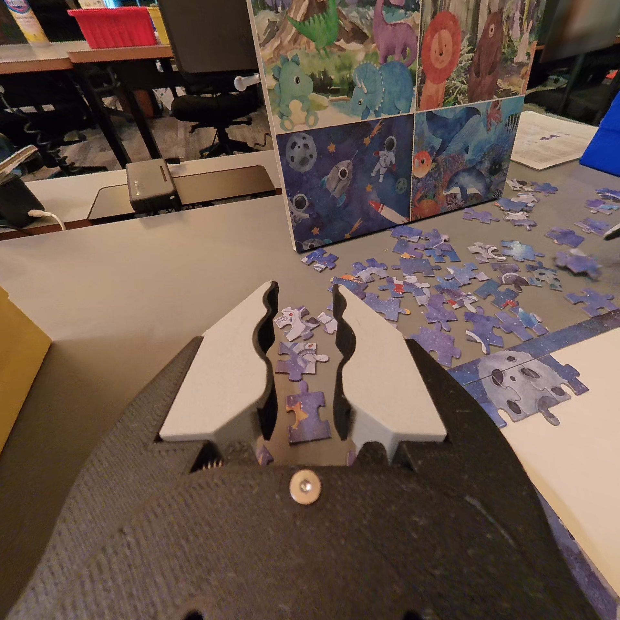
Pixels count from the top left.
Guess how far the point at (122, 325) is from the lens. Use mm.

230 millimeters

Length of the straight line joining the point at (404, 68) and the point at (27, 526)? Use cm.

43.4 centimeters

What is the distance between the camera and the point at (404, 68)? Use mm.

245 millimeters

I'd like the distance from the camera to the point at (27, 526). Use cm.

14.1 centimeters

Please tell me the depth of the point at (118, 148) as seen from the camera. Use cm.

150.9 centimeters

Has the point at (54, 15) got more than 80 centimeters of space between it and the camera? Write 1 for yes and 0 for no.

1

